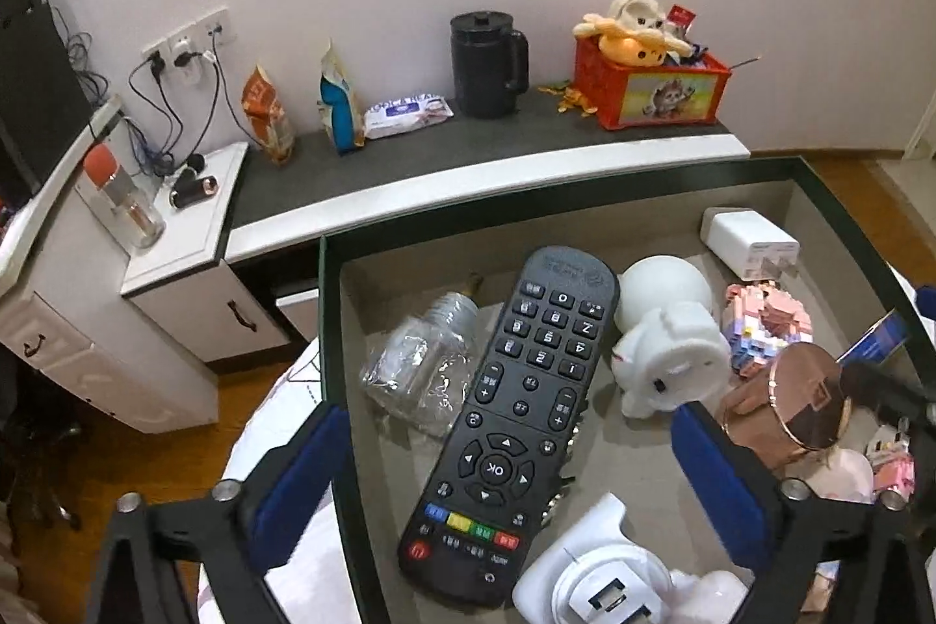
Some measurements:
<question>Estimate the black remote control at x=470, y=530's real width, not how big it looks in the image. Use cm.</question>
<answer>around 4.1 cm</answer>
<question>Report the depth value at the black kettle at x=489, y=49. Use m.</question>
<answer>around 0.679 m</answer>
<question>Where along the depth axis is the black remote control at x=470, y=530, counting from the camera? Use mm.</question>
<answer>around 123 mm</answer>
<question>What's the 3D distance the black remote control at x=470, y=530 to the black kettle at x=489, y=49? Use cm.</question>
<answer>around 78.4 cm</answer>
